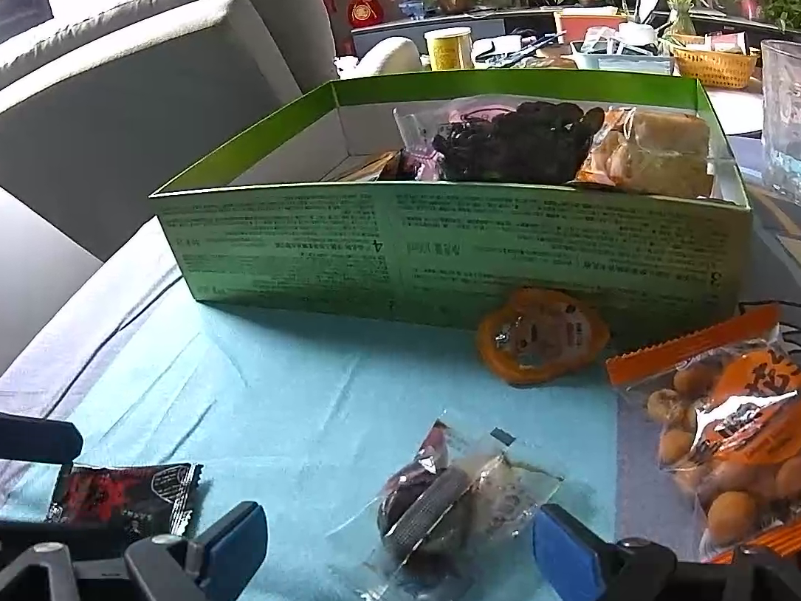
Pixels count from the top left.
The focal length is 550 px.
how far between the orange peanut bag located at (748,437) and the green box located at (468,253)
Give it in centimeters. Approx. 12.3 cm.
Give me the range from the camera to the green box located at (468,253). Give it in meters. Approx. 0.208 m.
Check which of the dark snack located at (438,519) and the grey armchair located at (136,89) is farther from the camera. The grey armchair.
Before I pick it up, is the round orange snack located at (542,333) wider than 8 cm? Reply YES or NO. NO.
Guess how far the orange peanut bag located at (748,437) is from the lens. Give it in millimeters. Approx. 135 mm.
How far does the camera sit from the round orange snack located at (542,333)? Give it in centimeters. Approx. 20.2 cm.
